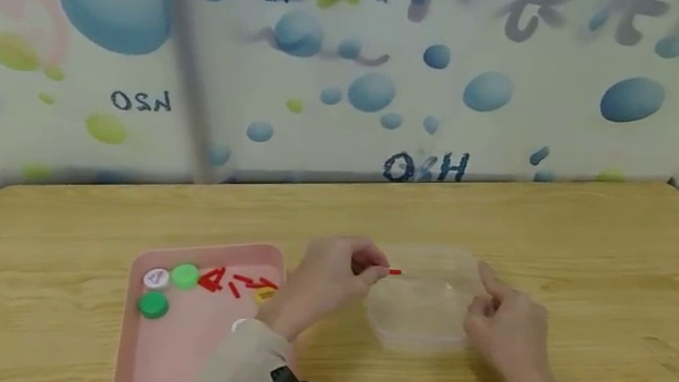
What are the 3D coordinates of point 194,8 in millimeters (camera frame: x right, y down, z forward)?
(-158, -221, 573)

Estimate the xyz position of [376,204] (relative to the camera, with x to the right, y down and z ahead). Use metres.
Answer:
(0.051, 0.022, 0.767)

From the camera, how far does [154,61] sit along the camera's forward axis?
61.2 cm

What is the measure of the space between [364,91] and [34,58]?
0.407 m

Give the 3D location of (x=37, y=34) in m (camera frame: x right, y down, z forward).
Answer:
(-0.347, -0.200, 0.581)

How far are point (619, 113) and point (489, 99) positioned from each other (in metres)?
0.165

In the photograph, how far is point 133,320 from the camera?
56.9cm

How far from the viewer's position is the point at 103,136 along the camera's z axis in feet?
2.277

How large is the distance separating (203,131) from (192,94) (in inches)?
2.91

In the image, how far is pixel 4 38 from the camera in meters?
0.583

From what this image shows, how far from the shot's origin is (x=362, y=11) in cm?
62.0

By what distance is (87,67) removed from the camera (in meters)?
0.618

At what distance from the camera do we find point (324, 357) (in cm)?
56.7

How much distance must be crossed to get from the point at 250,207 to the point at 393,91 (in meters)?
0.263

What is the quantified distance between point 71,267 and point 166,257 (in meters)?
0.131

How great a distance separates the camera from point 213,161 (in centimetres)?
74.7

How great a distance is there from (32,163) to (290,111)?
375 mm

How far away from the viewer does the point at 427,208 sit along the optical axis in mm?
764
